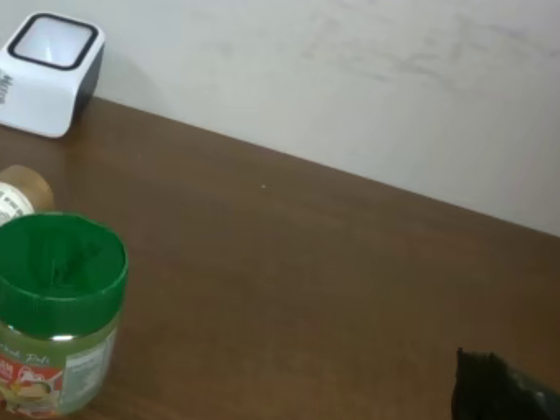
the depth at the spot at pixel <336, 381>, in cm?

35.4 centimetres.

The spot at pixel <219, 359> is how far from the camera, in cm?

33.4 centimetres.

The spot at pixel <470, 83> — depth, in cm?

59.8 centimetres.

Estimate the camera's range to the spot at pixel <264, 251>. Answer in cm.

45.1 centimetres.

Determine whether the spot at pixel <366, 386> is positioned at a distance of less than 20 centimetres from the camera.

No.

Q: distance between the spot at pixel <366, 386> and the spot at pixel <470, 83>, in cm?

37.0 centimetres.

